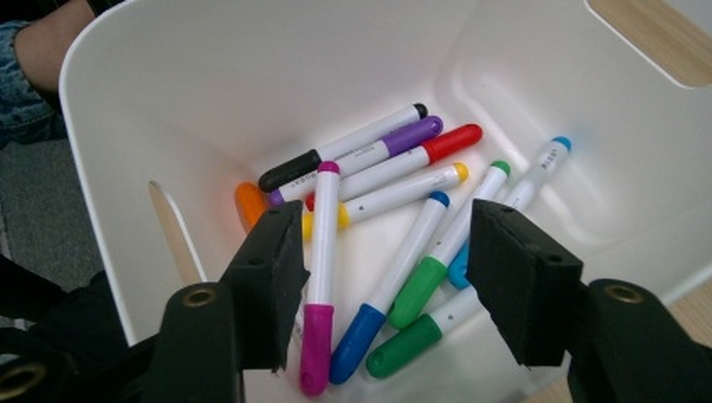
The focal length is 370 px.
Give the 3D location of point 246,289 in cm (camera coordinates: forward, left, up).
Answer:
(7.1, 2.1, -1.7)

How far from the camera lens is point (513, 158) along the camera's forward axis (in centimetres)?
26.3

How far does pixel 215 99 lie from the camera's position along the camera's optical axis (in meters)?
0.195

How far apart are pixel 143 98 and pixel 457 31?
20.0 centimetres

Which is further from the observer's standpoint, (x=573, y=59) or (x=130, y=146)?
(x=573, y=59)

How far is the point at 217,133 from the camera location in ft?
0.698

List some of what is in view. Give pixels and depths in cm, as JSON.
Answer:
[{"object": "magenta-capped marker", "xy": [321, 277], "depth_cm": 21.7}, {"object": "purple marker", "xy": [395, 141], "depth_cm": 25.4}, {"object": "green-capped marker", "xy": [454, 244], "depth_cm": 22.7}, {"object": "red marker", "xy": [437, 146], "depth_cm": 25.4}, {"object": "black-capped marker", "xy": [336, 155], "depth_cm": 25.7}, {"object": "blue-capped marker", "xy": [395, 277], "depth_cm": 22.1}]

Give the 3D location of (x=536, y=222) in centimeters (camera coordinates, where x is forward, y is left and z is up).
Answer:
(24.6, -12.2, -1.4)

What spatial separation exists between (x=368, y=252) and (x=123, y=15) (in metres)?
0.177

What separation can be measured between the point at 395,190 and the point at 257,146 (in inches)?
3.78

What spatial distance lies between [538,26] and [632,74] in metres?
0.063

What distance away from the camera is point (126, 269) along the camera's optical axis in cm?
10.6

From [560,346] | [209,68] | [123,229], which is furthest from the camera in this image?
[209,68]

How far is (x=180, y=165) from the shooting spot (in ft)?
0.614

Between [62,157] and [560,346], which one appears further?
[62,157]

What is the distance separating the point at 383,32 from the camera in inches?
8.68

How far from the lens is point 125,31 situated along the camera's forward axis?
14.2 centimetres

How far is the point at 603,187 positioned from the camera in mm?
236
